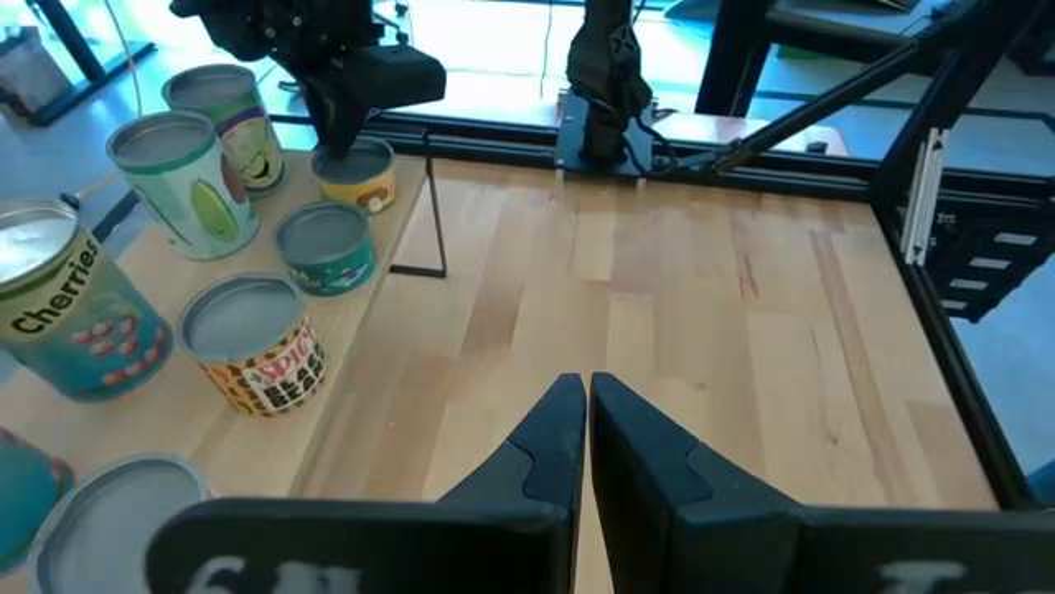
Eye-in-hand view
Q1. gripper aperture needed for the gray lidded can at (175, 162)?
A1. 5.9 centimeters.

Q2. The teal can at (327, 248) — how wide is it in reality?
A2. 5.7 centimeters.

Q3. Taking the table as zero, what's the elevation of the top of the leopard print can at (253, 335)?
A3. 20.7 centimeters.

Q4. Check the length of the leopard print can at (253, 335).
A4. 8.5 centimeters.

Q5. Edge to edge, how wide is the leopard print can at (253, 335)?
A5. 5.9 centimeters.

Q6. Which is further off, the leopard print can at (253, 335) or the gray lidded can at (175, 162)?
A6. The gray lidded can.

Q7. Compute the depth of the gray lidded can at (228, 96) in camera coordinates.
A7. 39.1 centimeters.

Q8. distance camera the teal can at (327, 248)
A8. 36.5 centimeters.

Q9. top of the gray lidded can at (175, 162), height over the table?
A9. 23.2 centimeters.

